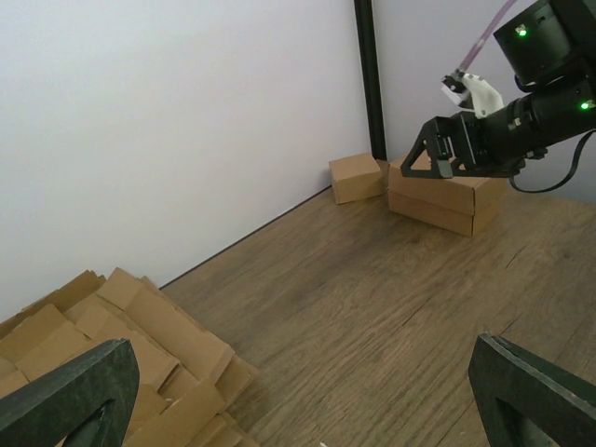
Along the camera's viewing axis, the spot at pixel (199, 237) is 75.4cm out.
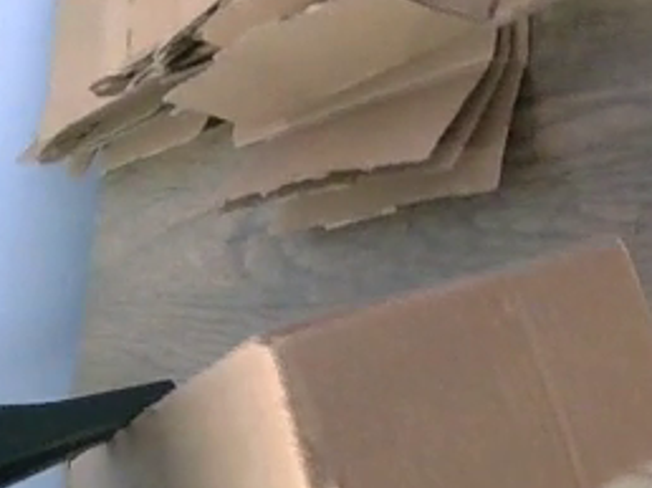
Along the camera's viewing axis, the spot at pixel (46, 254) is 83.2cm out.
